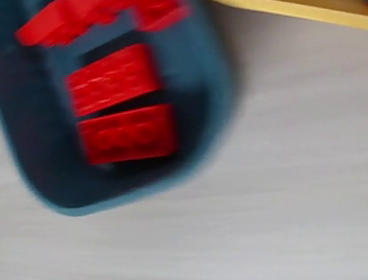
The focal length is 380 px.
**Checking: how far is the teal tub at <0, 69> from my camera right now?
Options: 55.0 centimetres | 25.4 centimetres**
25.4 centimetres

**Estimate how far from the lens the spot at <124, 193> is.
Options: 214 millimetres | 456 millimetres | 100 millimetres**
214 millimetres

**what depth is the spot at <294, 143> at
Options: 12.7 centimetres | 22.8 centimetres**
22.8 centimetres

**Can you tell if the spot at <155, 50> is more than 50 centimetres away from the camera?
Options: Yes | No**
No

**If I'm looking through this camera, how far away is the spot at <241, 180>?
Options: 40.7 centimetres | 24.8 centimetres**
24.8 centimetres

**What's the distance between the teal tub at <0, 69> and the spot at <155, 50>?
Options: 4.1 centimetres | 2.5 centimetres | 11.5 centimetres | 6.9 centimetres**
11.5 centimetres

